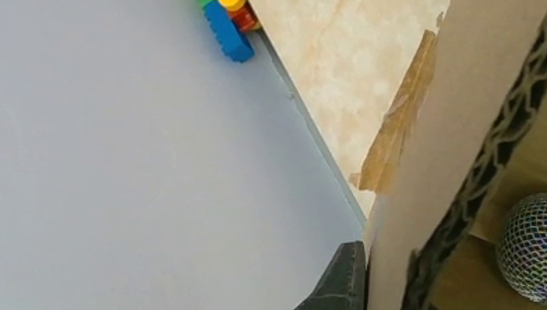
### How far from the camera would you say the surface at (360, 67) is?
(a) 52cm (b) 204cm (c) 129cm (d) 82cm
a

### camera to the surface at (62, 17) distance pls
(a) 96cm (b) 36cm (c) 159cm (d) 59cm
d

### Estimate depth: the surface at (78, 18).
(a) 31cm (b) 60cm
b

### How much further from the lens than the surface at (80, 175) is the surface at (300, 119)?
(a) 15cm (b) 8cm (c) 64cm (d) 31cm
a

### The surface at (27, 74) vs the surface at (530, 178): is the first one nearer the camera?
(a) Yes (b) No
b

